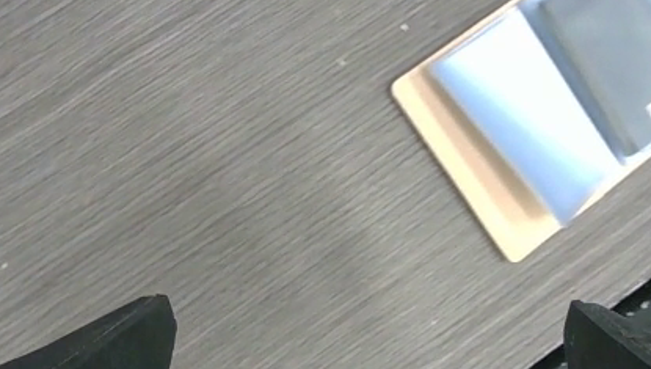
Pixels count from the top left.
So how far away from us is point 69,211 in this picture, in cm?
Depth: 30.7 cm.

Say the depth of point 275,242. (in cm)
31.4 cm.

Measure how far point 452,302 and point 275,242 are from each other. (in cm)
They're about 8.9 cm apart.

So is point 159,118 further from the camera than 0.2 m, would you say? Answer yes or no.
Yes

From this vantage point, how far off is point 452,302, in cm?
It's about 32.1 cm away.

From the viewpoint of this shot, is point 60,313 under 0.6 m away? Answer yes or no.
Yes

